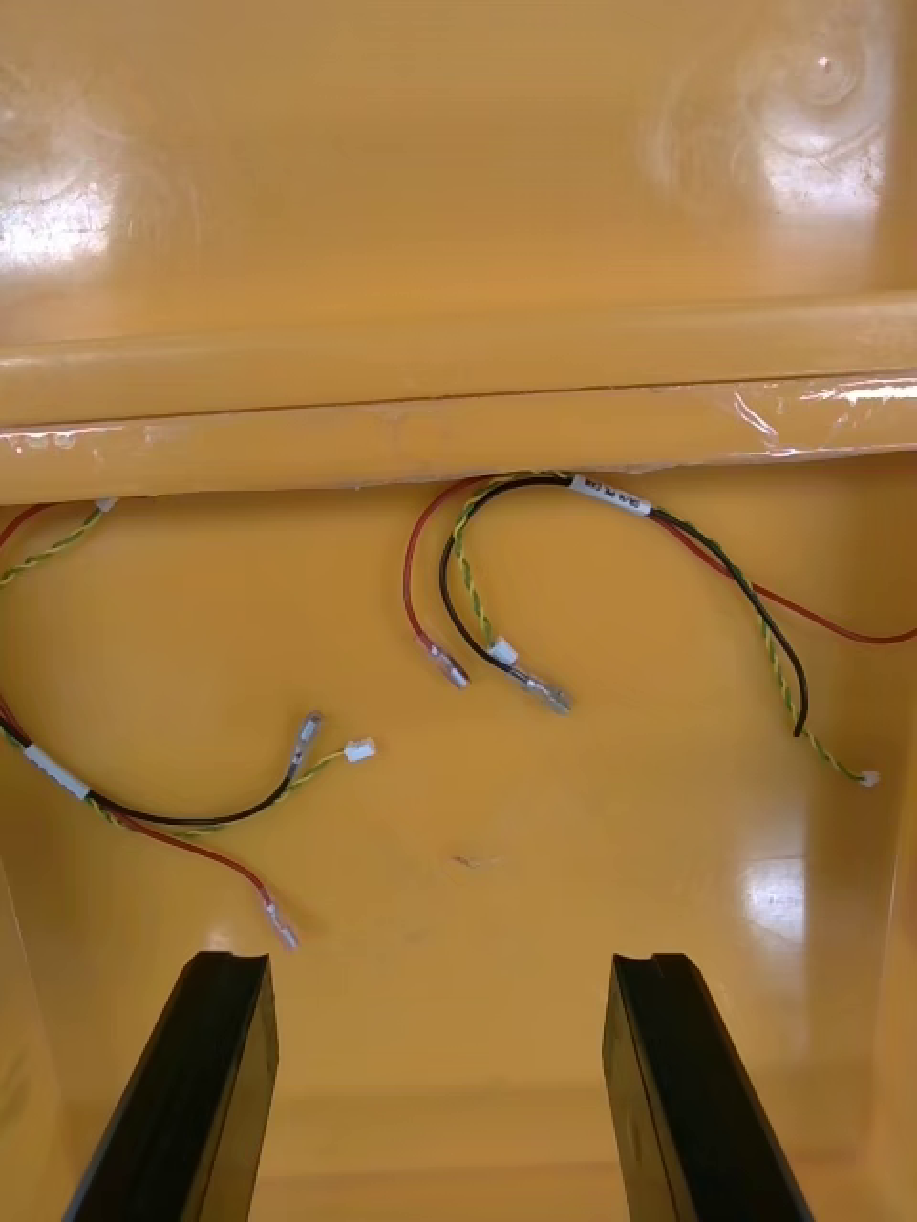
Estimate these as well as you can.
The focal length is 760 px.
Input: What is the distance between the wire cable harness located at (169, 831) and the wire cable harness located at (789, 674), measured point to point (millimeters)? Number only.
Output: 205
